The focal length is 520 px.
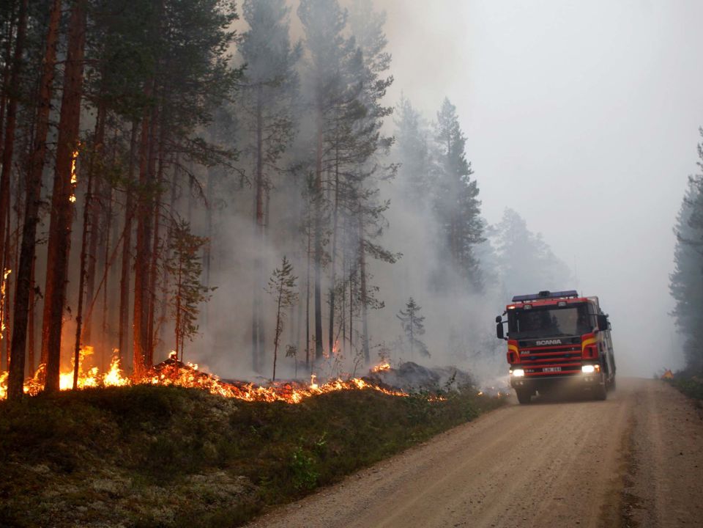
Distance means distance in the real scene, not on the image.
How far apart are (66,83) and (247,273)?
59.1 ft

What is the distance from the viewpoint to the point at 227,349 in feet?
97.1

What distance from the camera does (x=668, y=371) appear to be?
44.6m

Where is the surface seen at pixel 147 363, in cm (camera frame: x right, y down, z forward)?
(-668, 325, 1666)

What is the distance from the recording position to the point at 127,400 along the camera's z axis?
11.0 metres

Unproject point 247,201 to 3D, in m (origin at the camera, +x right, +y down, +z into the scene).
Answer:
(-7.01, -4.19, 34.58)

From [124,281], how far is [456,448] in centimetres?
1347

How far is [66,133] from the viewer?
39.9 feet

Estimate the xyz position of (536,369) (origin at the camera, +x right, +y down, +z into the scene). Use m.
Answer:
(6.42, 3.70, 18.85)

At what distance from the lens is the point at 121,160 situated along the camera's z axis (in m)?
17.1

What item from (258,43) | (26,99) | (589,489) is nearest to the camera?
(589,489)

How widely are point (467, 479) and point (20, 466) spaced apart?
7048 millimetres

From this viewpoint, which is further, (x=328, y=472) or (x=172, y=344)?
(x=172, y=344)

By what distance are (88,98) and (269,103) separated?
16958mm

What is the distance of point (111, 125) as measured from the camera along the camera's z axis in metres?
17.2

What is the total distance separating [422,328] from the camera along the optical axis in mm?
38777

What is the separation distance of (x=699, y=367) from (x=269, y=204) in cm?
4001

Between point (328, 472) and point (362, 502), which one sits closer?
point (362, 502)

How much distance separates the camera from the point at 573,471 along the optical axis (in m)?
8.86

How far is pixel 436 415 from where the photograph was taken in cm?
1665

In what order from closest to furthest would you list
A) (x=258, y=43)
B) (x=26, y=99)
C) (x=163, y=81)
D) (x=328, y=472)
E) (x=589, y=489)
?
(x=589, y=489), (x=328, y=472), (x=26, y=99), (x=163, y=81), (x=258, y=43)

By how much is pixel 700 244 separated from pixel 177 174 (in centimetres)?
3335

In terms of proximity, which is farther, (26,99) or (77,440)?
(26,99)
